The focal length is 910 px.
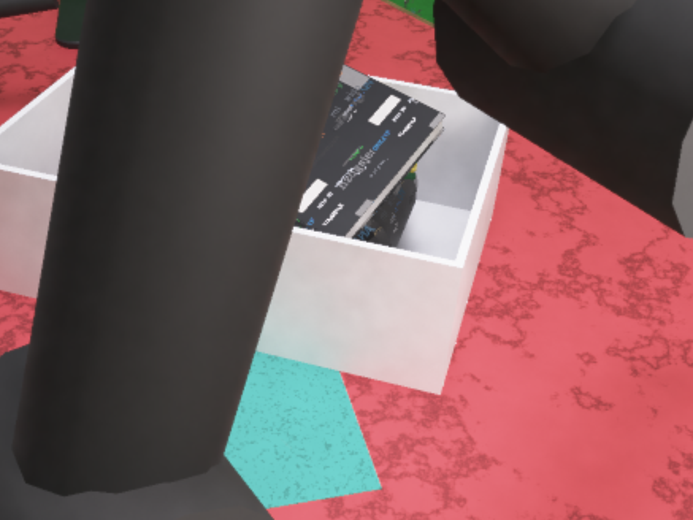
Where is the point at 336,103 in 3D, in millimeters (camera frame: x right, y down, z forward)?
(-8, -124, 732)

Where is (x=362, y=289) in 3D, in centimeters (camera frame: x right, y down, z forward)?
(1.1, 2.1, 64.7)

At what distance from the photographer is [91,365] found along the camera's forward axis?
0.971ft

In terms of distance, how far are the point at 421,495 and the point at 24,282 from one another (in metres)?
0.365

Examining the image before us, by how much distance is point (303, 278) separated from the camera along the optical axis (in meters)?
0.656

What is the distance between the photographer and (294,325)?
685mm

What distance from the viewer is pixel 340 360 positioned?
27.25 inches

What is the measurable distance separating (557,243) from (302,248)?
0.314 metres

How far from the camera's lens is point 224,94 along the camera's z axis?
25.6cm

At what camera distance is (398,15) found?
128.0 cm

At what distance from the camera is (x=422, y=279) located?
627mm

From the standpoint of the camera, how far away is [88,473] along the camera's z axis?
0.315m

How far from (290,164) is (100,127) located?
57mm

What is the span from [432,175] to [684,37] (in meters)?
0.616

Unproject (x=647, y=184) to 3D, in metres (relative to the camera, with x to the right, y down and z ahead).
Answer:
(0.093, -0.023, 0.283)

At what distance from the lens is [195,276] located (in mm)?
283
